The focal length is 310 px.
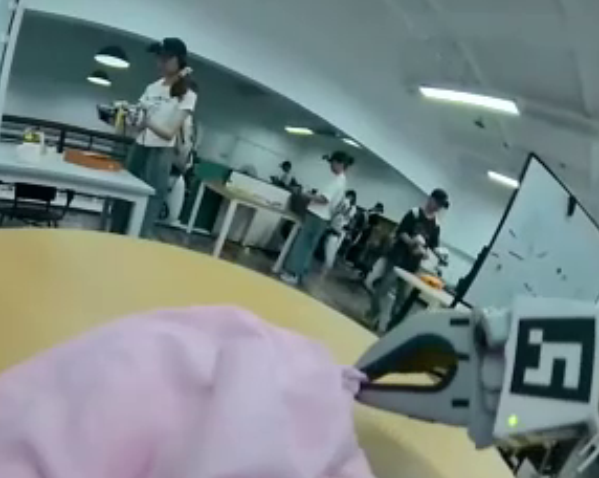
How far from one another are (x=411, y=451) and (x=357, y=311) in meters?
3.668

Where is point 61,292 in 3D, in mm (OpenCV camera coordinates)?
(-285, 49, 311)

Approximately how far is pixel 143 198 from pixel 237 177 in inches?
103.56

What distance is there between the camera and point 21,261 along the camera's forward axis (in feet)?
1.123

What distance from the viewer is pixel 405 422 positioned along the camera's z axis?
0.383m

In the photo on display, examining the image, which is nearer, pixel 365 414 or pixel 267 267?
pixel 365 414

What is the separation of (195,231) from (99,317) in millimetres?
4040

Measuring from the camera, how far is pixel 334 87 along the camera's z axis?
14.714 ft

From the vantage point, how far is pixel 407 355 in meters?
0.273

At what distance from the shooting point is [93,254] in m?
0.464

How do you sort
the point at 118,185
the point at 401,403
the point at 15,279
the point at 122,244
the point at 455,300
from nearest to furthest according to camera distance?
the point at 401,403, the point at 15,279, the point at 122,244, the point at 118,185, the point at 455,300

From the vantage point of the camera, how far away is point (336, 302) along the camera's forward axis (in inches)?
149.91

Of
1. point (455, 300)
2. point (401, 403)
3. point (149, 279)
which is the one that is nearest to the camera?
point (401, 403)

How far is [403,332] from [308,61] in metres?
4.539

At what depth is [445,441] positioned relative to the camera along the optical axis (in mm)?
385

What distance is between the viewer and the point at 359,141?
16.515 feet

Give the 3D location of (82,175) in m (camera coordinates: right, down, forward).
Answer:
(-0.917, -0.348, 1.231)

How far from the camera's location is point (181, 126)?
6.526 feet

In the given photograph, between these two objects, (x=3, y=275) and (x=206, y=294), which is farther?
(x=206, y=294)

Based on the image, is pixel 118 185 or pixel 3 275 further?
pixel 118 185

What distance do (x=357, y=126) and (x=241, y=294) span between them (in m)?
4.783

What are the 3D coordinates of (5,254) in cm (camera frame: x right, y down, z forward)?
(-41.9, -1.0, 34.0)

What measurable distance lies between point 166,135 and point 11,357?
1.973m
